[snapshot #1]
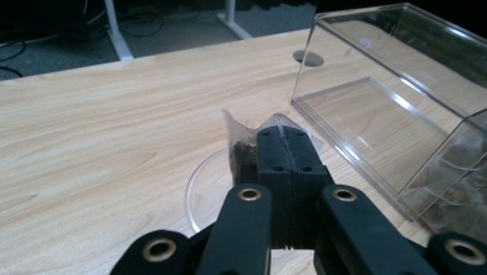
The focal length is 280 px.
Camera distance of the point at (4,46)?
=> Approximately 139.0cm.
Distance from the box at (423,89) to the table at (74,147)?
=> Just about 30.0cm.
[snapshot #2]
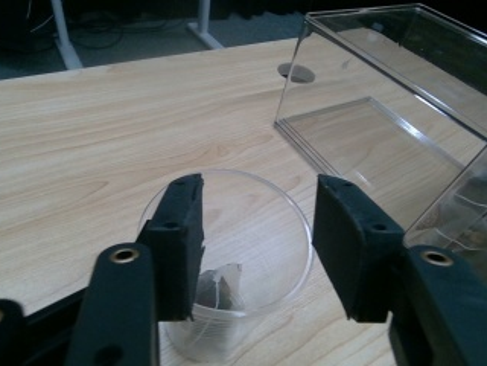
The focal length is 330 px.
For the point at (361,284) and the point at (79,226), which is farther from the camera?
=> The point at (79,226), it's more distant.
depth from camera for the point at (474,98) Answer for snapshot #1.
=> About 30.1cm from the camera.
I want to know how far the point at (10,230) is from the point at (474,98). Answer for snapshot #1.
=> About 45.0cm, straight-line.
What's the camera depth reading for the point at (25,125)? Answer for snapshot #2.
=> It's roughly 27.7cm from the lens.
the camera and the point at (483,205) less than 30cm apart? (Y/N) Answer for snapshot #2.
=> Y.
